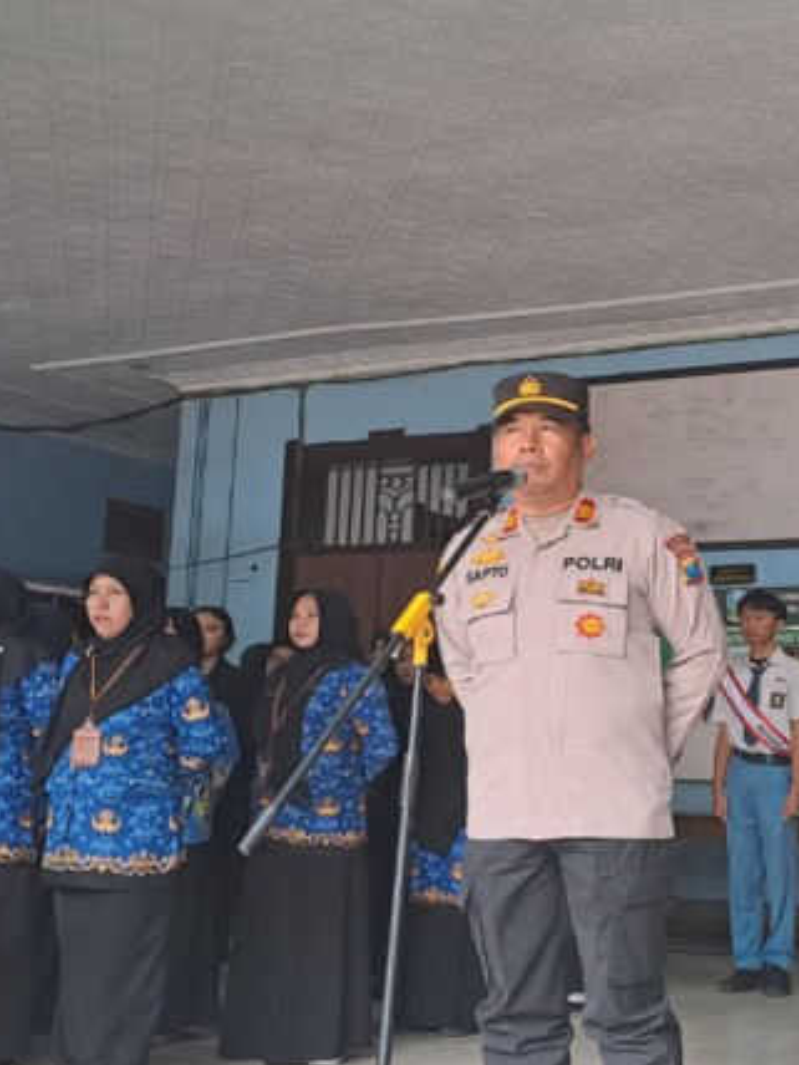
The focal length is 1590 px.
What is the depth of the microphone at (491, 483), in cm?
277.3
